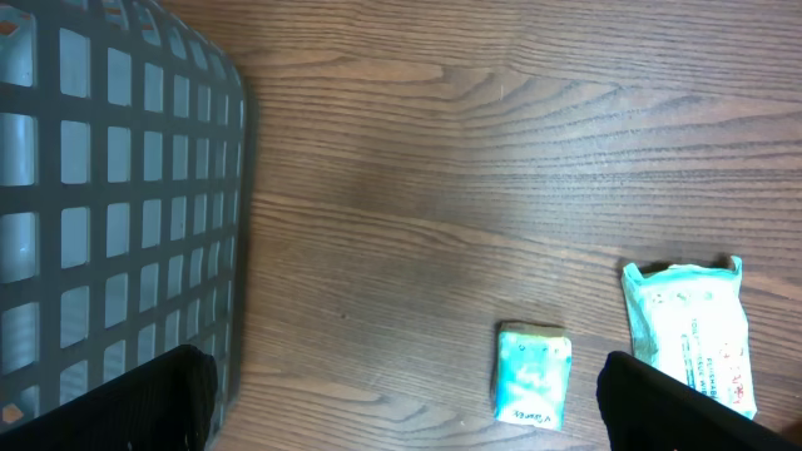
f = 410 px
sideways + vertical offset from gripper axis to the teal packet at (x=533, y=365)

3.9 inches right, 6.1 inches down

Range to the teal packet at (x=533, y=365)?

12.0 inches

